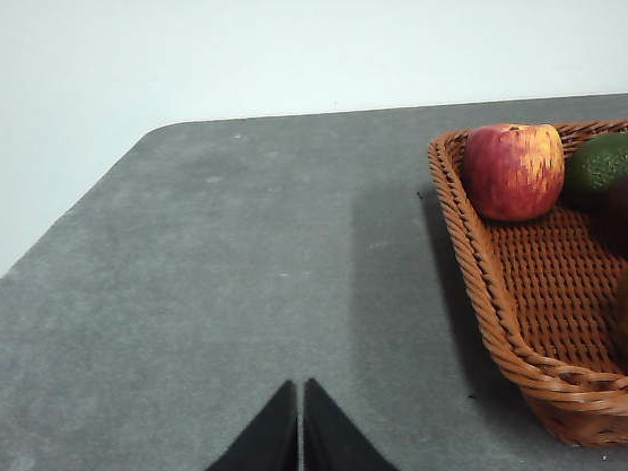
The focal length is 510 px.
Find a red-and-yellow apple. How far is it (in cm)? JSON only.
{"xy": [512, 160], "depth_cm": 35.3}
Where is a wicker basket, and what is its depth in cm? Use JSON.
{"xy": [539, 277], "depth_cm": 33.1}
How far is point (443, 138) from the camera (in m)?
0.412
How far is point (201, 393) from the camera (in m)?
0.287
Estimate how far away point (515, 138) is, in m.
0.355
